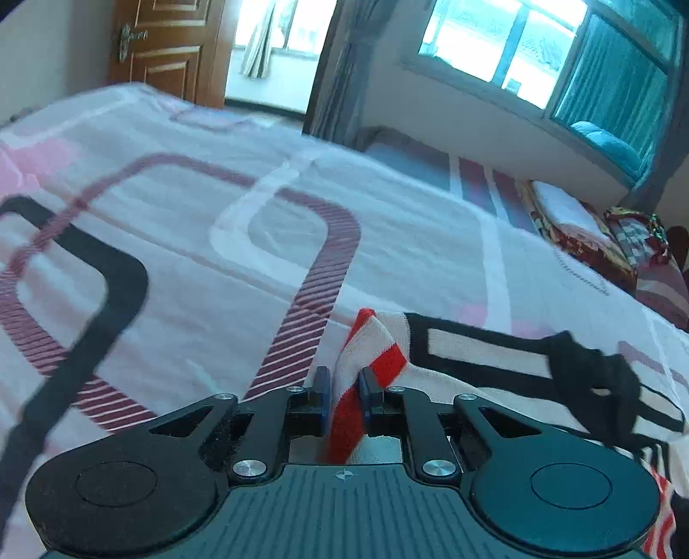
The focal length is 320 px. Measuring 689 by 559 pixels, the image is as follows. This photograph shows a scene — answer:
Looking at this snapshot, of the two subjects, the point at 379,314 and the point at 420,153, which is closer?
the point at 379,314

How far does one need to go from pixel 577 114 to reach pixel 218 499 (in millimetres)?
3239

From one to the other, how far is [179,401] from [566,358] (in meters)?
0.271

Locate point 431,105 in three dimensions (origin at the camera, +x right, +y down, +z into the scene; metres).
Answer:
(0.459, -0.944, 1.520)

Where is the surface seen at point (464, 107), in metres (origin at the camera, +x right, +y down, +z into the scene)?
(0.633, -0.934, 1.481)

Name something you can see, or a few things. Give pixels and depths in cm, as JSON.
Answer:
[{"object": "bed", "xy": [180, 215], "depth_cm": 23.0}]

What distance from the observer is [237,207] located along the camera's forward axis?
25.4 cm

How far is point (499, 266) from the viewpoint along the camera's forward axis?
29.9 centimetres

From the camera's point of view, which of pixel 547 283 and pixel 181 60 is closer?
pixel 547 283

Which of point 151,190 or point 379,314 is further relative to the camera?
point 151,190

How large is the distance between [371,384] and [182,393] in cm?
9.5

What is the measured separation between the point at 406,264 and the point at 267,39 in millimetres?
3486

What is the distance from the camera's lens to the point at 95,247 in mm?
184

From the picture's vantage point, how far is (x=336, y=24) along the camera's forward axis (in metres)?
1.307

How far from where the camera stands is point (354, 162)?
373 mm

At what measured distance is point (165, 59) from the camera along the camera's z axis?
1.232m

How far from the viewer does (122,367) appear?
136 millimetres

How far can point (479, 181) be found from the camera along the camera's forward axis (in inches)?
56.79
